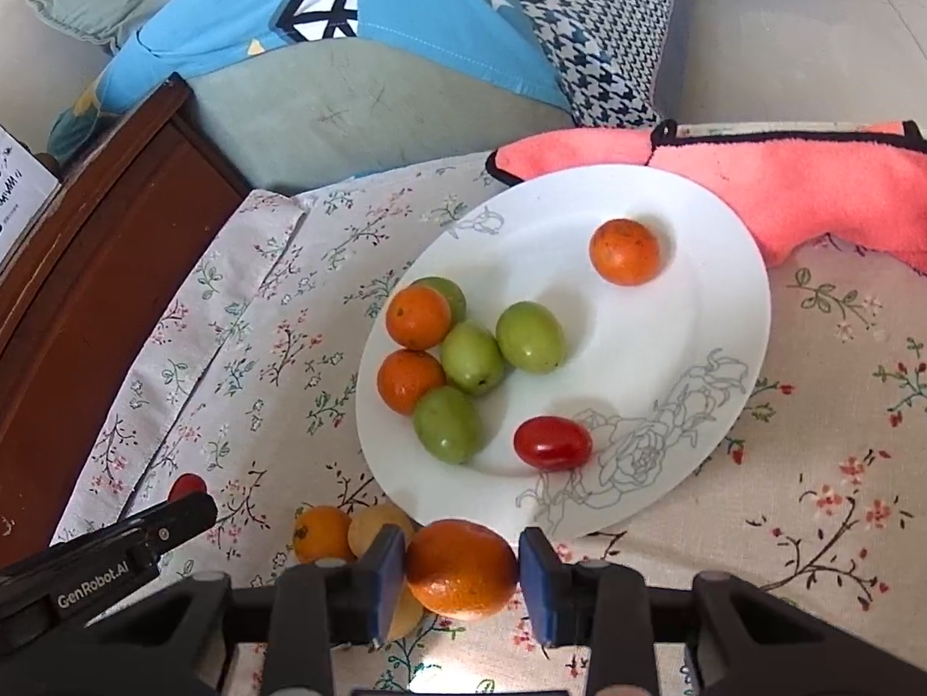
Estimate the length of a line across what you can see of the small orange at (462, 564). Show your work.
True size: about 2.5 cm
Endpoints: (455, 618), (468, 521)
Size in the image = sqrt((468 - 455)^2 + (618 - 521)^2) = 98 px
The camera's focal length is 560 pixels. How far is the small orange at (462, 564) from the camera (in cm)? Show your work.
Distance = focal length * true size / size in the image = 560 * 2.5 / 98 = 14.3 cm
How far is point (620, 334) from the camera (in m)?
0.233
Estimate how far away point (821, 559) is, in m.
0.157
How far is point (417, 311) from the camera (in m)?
0.249
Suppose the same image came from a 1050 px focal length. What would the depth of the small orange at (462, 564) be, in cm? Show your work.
Distance = focal length * true size / size in the image = 1050 * 2.5 / 98 = 26.8 cm
